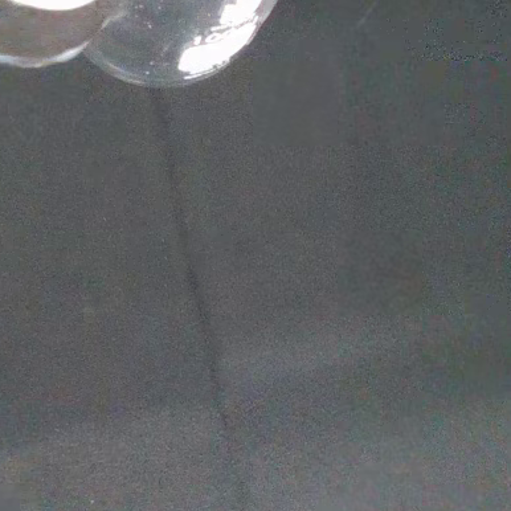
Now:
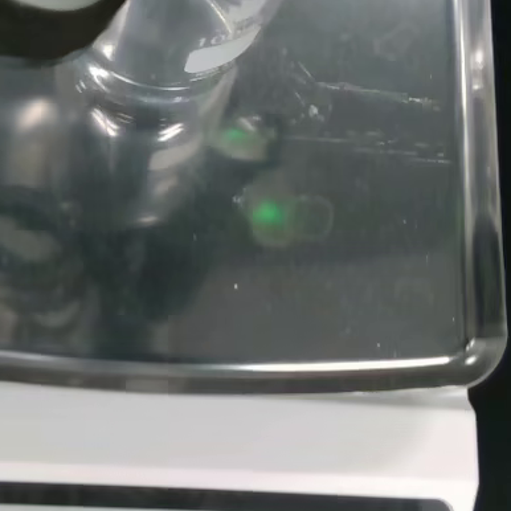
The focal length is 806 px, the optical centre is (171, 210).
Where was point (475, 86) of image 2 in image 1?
out of view
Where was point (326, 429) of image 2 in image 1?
out of view
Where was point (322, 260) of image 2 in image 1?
out of view
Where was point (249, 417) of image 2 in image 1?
out of view
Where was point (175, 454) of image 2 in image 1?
out of view
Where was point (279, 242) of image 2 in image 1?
out of view
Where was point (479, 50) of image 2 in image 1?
out of view
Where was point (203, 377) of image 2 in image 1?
out of view
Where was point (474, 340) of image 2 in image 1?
out of view
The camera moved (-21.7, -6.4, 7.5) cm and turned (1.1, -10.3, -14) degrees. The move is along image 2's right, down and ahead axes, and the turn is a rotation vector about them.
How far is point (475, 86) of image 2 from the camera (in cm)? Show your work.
In image 1: out of view, so can't triangulate
Estimated depth ~ 21.0 cm
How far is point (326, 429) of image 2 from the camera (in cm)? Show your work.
In image 1: out of view, so can't triangulate
Estimated depth ~ 20.0 cm
